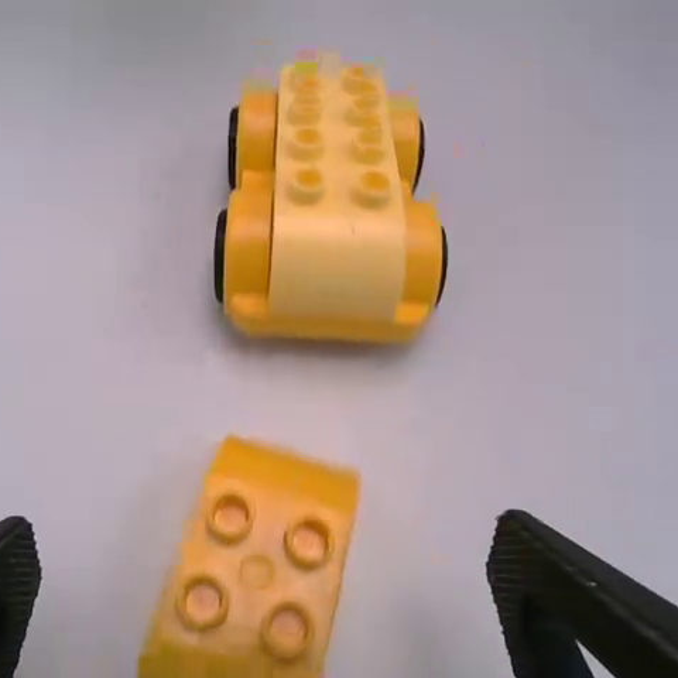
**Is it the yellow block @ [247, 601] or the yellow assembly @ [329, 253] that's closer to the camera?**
yellow block

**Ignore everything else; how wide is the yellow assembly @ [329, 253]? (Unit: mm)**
53

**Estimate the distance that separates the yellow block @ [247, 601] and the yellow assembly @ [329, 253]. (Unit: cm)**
7.9

